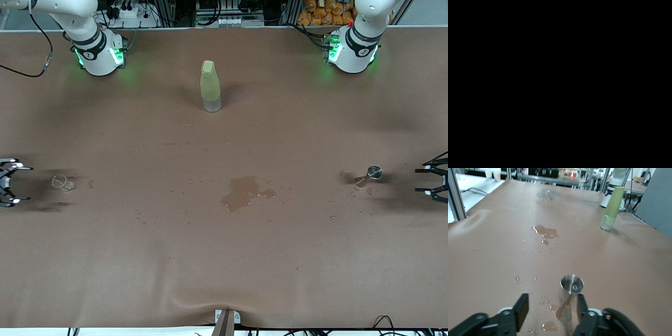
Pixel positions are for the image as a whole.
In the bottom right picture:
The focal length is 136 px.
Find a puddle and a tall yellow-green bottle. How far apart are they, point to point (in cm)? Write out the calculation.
Puddle: pixel (546, 233), depth ≈ 67.5 cm
Tall yellow-green bottle: pixel (610, 208), depth ≈ 74.1 cm
Difference in the image plane ≈ 37.7 cm
Depth difference = 74.1 − 67.5 = 6.6 cm
Total distance = √(difference in the image plane² + depth difference²) = √(37.7² + 6.6²) = 38.3 cm
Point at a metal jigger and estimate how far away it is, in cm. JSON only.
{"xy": [571, 288], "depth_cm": 25.4}
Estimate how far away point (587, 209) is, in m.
1.093
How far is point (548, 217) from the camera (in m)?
0.838
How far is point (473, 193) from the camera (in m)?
1.026
